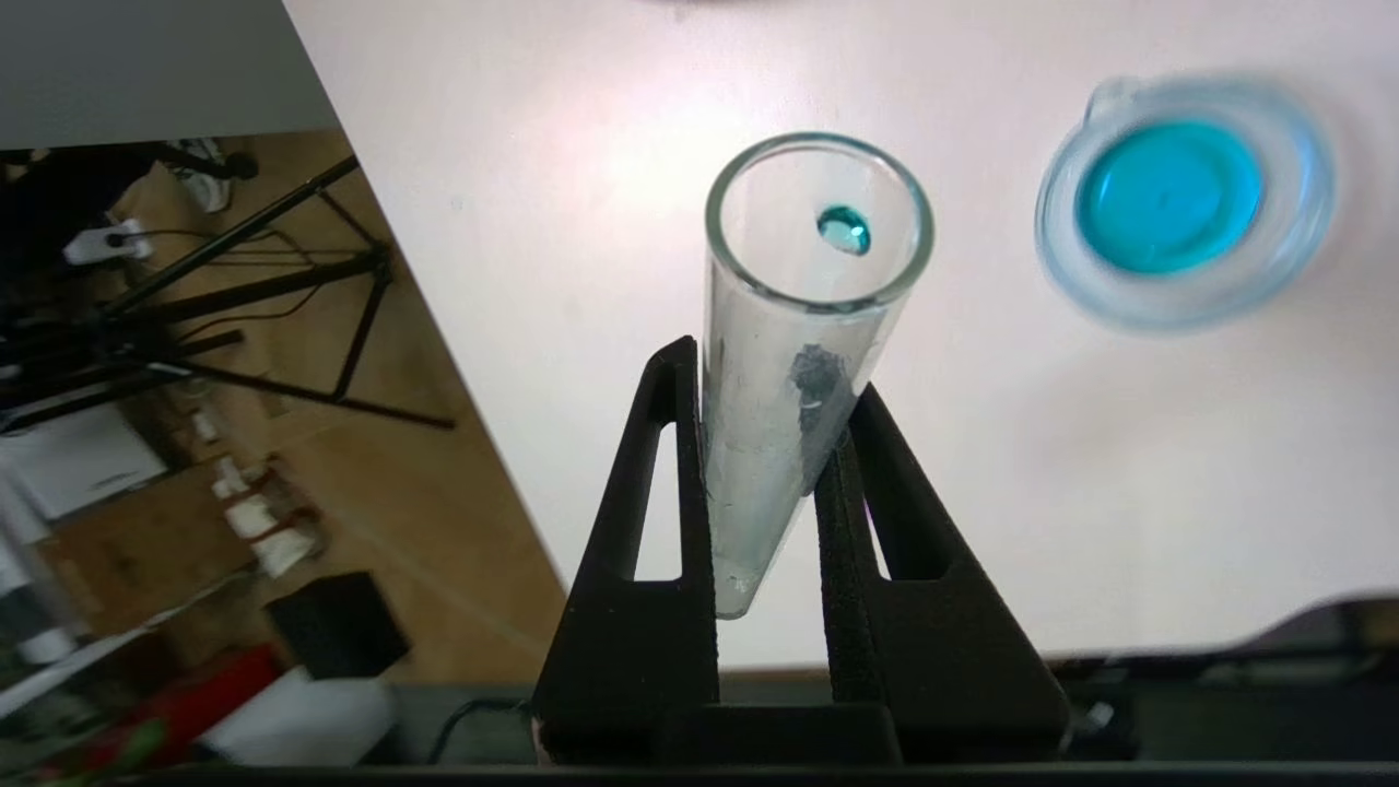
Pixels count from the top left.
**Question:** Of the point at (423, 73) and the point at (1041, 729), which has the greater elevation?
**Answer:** The point at (1041, 729).

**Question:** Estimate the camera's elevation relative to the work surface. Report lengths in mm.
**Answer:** 348 mm.

